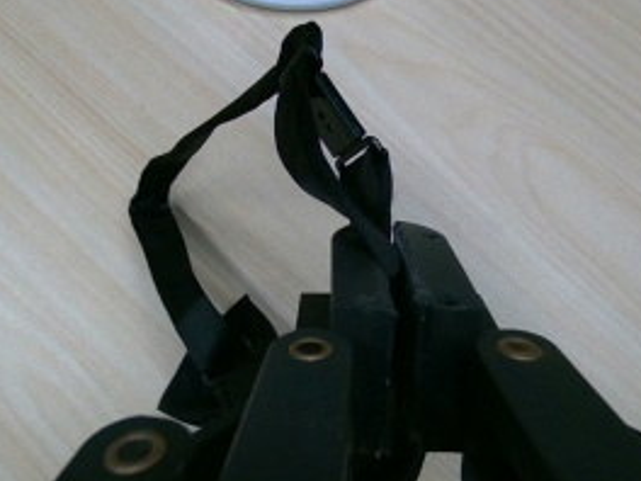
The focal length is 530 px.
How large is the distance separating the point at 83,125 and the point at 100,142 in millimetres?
10

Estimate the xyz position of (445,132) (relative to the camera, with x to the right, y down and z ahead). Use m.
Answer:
(0.052, -0.045, 0.217)

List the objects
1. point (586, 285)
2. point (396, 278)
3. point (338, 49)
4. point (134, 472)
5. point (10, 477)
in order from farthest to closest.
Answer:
point (338, 49) > point (586, 285) > point (10, 477) > point (396, 278) > point (134, 472)

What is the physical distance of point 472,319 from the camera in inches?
3.07

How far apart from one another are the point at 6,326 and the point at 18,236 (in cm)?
3.3

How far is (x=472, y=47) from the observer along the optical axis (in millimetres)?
227

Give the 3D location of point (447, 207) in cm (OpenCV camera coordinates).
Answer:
(5.1, -1.3, 21.0)

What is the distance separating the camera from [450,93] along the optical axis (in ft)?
0.727

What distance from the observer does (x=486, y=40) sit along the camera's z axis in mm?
228

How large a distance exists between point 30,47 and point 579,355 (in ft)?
0.830

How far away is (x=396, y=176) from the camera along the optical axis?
0.212 metres

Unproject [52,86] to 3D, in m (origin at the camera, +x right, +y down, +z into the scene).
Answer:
(-0.109, -0.063, 0.217)

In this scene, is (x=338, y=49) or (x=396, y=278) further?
(x=338, y=49)

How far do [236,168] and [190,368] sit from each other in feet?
0.255

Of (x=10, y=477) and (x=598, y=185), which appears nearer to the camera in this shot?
(x=10, y=477)

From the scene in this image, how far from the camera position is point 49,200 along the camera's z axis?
0.205 m

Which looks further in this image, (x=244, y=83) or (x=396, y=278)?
(x=244, y=83)

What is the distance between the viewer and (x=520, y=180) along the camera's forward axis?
8.39 inches

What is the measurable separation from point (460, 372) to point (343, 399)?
0.079 ft

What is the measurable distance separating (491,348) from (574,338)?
0.483ft

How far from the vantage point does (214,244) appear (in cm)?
20.3

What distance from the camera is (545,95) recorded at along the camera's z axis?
0.223m

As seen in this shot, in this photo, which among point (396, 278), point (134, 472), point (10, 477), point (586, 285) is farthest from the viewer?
point (586, 285)
